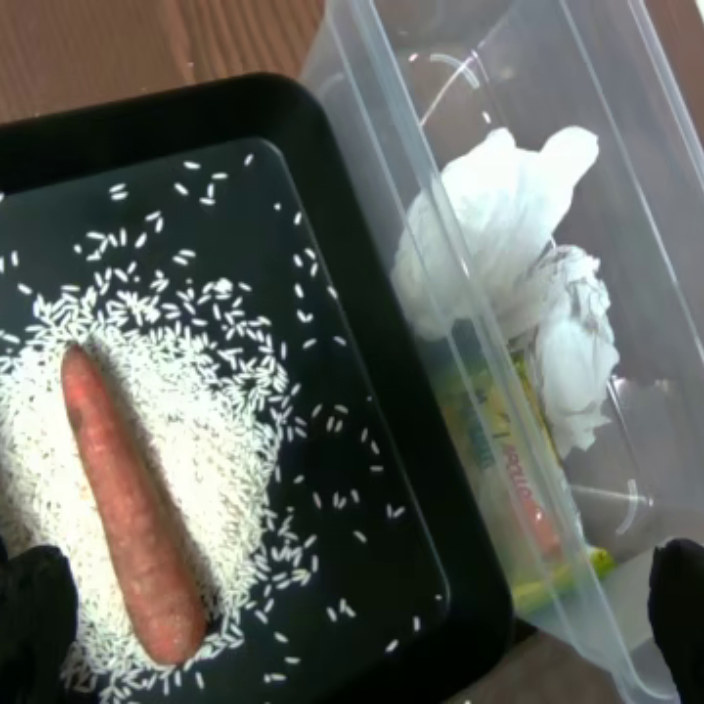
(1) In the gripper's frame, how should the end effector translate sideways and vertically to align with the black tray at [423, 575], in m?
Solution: Right 0.032 m, down 0.156 m
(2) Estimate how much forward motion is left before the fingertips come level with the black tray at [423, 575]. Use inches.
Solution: 6.1 in
